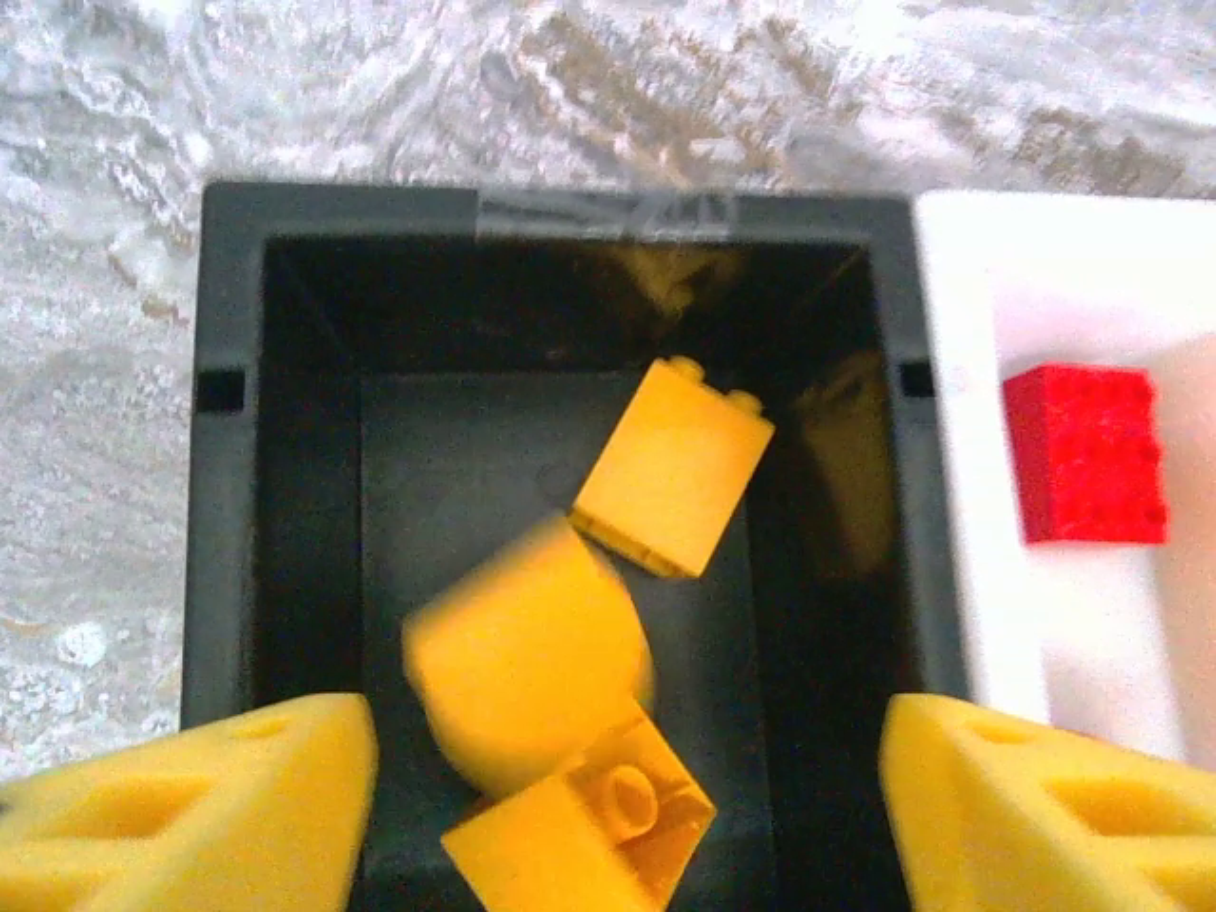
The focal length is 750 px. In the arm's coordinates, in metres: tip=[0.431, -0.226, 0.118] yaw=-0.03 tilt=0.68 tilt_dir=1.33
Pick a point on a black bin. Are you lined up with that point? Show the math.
Black bin: pixel (420, 360)
Where the gripper would land if lowered vertically: (581, 696)
Error right in the image ≈ -0.037 m
Error up in the image ≈ 0.075 m
Image right, in the arm's axes = (cos(yaw), sin(yaw)) = (cos(-0.03), sin(-0.03)) = (1.000, -0.030)
Image up, in the arm's axes = (-sin(yaw), cos(yaw)) = (0.030, 1.000)
Move = error right × image right + error up × image up = -0.037 × (1.000, -0.030) + 0.075 × (0.030, 1.000) = (-0.035, 0.076) m
Target = tip + move = (0.431, -0.226) + (-0.035, 0.076) = (0.396, -0.150) m
Distance to move = √((-0.035)² + 0.076²) = 0.084 m
Lined up (within 0.02 m)? 0.084 ≥ 0.02, so no
